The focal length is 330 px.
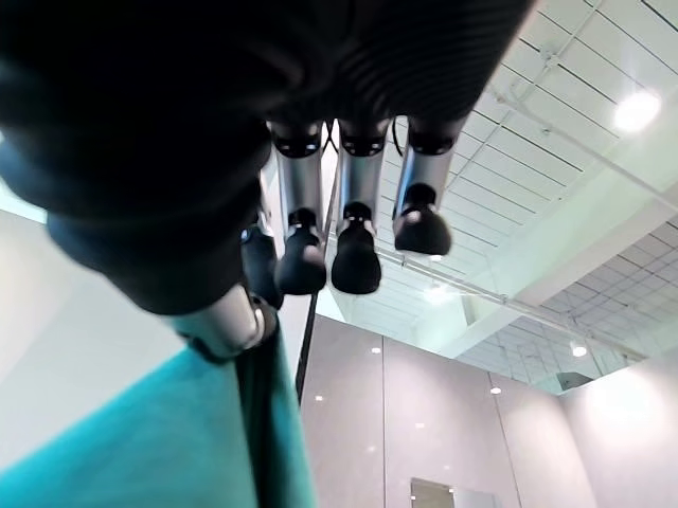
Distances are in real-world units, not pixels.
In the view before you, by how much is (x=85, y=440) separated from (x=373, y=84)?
0.088 meters

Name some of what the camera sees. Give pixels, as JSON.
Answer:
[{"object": "teal shirt", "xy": [139, 446]}]

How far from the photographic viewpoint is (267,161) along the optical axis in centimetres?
6.9

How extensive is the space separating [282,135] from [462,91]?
0.059 metres

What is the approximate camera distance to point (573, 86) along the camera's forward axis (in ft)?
5.262

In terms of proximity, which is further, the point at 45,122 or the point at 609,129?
the point at 609,129

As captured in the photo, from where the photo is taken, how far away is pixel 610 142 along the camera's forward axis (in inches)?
68.17

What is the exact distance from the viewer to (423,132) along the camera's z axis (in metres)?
0.105

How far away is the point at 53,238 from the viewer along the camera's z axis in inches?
2.34

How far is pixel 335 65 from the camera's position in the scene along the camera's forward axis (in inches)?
2.46

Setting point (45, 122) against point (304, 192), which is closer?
point (45, 122)

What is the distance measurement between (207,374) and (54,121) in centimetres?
5.9

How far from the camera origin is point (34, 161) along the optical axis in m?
0.048

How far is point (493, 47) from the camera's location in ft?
0.203

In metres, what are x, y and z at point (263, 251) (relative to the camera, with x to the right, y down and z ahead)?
(-0.023, -0.007, 0.129)

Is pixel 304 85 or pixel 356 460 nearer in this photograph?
pixel 304 85

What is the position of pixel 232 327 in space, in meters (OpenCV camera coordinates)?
(-0.022, 0.014, 0.083)

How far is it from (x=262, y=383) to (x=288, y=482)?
27mm
